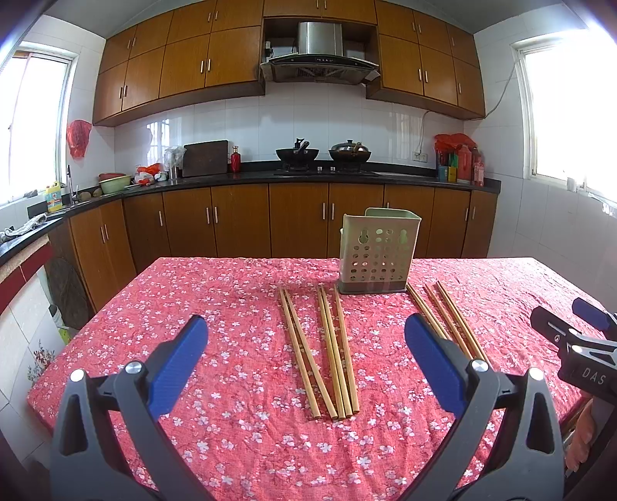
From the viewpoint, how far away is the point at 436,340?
0.081m

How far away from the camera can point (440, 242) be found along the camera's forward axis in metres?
1.676

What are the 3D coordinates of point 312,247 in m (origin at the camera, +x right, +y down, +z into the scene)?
(0.030, -0.030, 1.612)

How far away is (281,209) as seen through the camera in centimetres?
150.1

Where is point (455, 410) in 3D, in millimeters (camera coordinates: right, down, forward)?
(50, 54, 55)

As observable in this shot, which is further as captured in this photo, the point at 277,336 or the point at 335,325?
the point at 335,325

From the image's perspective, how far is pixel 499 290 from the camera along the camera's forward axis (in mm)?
403

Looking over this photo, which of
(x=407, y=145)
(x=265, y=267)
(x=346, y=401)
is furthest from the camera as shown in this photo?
(x=407, y=145)

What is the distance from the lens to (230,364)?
25.6 cm

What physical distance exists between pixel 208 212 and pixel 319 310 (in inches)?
52.34

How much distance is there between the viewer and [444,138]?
1.817m

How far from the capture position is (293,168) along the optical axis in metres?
1.652

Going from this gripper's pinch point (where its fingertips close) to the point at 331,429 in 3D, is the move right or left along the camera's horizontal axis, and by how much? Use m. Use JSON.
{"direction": "right", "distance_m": 0.022}

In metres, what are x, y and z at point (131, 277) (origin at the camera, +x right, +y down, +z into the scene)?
(-1.395, 0.204, 1.493)

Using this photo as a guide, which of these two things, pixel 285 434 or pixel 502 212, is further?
pixel 502 212

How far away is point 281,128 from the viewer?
1820mm

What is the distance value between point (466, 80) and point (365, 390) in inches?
98.02

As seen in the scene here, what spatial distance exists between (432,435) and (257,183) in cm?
147.9

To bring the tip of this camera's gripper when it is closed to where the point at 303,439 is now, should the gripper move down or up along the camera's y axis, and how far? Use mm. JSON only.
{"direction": "down", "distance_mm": 138}

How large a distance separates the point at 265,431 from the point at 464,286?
46.9cm

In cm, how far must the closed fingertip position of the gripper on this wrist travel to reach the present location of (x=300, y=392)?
15.0

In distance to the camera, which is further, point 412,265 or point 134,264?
point 134,264

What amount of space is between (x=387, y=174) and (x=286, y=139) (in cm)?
94.3

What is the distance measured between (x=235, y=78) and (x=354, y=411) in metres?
1.888

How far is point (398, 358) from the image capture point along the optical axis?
265 millimetres

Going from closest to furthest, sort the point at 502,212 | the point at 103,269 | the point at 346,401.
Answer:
the point at 346,401 < the point at 103,269 < the point at 502,212

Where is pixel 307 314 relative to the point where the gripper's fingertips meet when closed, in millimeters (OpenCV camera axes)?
(0, 63, 232)
